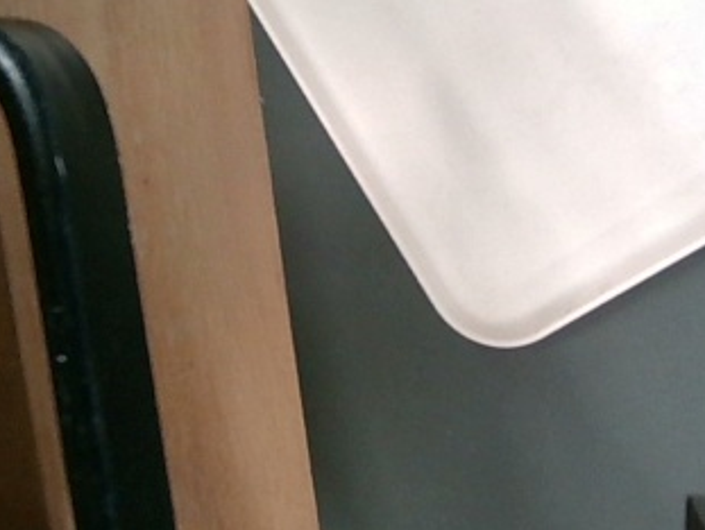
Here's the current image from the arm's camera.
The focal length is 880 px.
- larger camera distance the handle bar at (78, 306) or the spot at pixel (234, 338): the spot at pixel (234, 338)
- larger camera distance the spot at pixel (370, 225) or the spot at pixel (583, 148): the spot at pixel (370, 225)
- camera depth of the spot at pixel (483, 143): 36.5 centimetres
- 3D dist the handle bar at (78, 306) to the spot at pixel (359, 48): 28.8 centimetres
